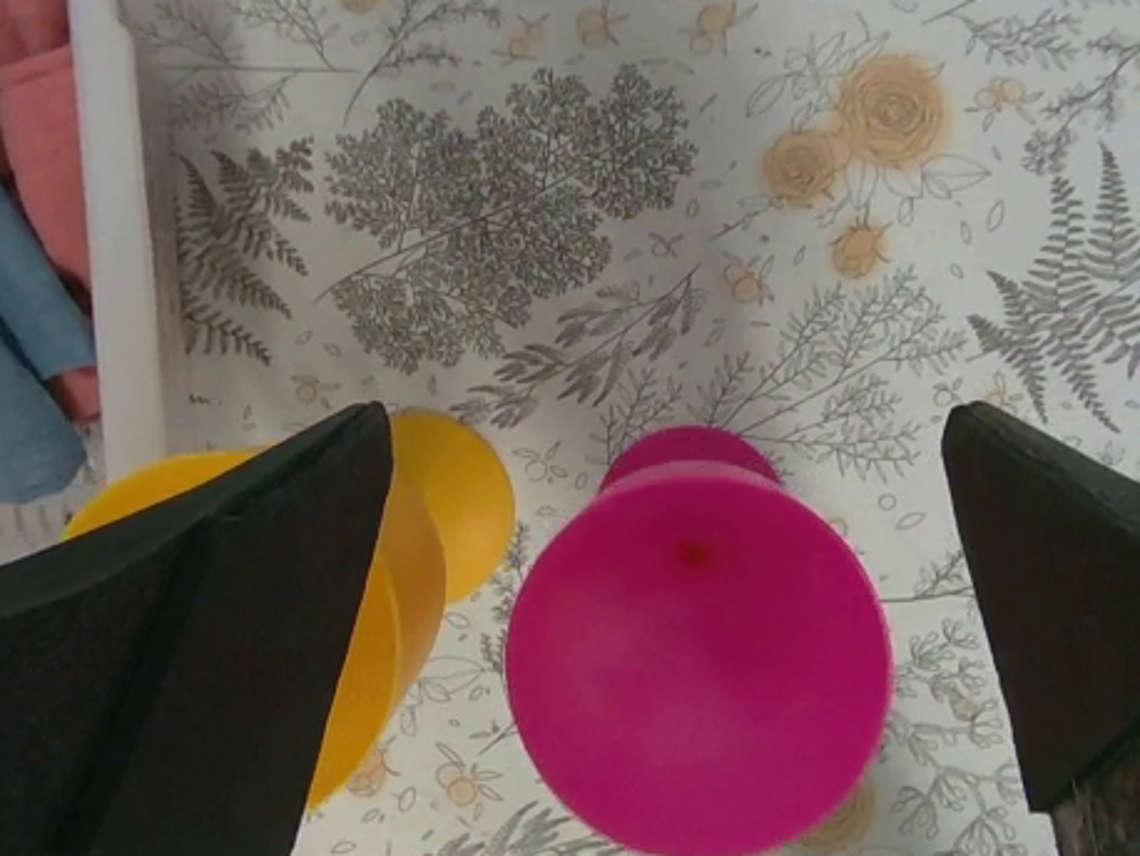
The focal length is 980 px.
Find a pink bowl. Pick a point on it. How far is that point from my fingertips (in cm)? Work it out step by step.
Where the fingertips would meet: pixel (668, 419), depth ≈ 14.9 cm
Pink bowl: pixel (660, 732), depth ≈ 22.4 cm
Ahead = object depth - fingertip depth = 22.4 - 14.9 = 7.5 cm
Right of the fingertips ≈ -0.2 cm
Down from the fingertips ≈ 8.2 cm
Total distance = √(ahead² + right² + down²) = √(7.5² + (-0.2)² + 8.2²) = 11.1 cm
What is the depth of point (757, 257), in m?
0.377
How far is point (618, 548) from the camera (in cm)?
22.3
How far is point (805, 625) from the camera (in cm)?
22.0
